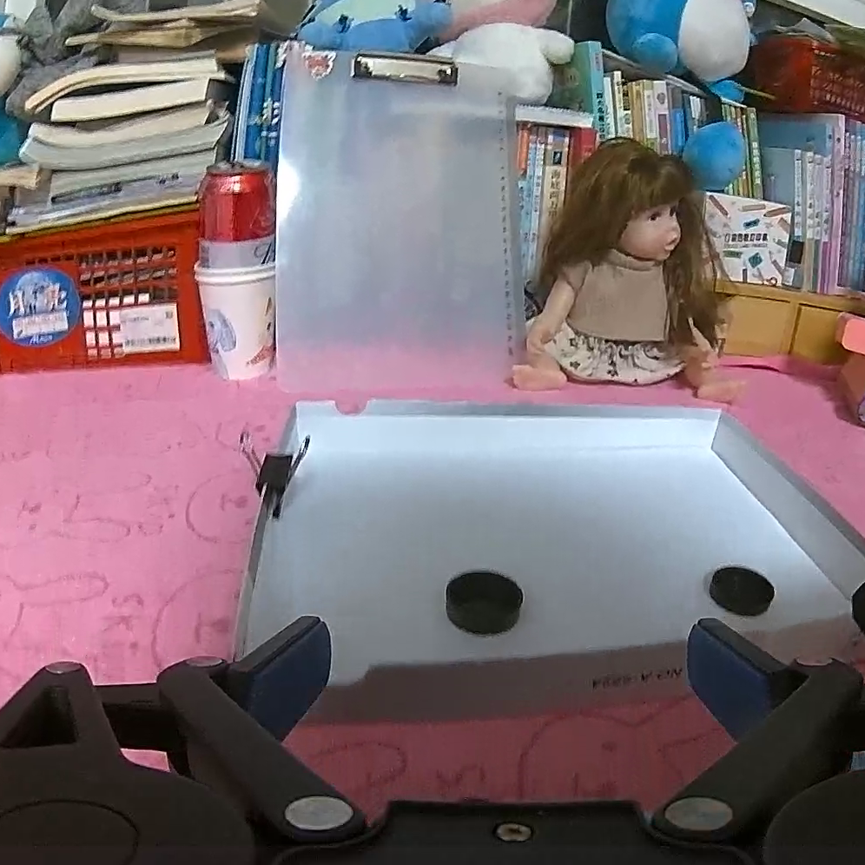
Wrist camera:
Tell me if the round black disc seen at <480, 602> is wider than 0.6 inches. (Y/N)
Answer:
Y.
